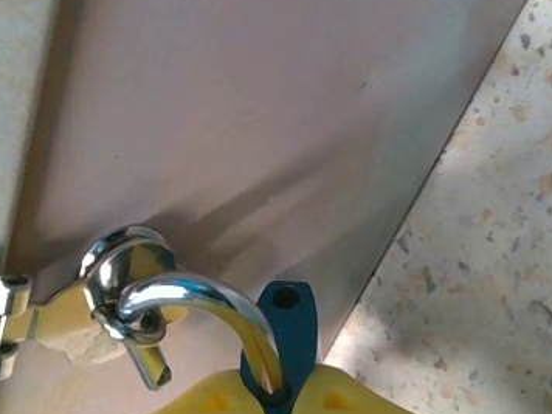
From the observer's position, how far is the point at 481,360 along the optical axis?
101mm

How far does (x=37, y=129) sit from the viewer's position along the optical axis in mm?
64

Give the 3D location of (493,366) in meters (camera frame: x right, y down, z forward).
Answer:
(0.035, 0.026, 0.099)

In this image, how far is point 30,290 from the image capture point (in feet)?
0.25

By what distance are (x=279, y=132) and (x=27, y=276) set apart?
1.43 inches

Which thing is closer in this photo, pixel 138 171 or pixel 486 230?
pixel 138 171

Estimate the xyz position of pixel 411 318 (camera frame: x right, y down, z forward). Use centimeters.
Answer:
(2.5, 2.1, 11.3)

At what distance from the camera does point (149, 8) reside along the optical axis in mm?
62

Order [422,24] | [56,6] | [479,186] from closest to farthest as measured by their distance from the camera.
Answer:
[56,6]
[422,24]
[479,186]

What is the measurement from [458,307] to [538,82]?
0.04m

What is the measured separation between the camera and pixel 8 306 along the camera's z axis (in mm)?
71

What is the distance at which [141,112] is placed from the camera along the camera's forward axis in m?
0.07

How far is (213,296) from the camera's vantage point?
0.245 feet

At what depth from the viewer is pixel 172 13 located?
0.209 feet

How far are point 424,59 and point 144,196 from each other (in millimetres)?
44

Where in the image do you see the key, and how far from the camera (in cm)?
(287, 317), 9.0 cm

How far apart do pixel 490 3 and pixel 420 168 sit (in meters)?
0.03

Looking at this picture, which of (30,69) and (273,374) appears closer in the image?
(30,69)
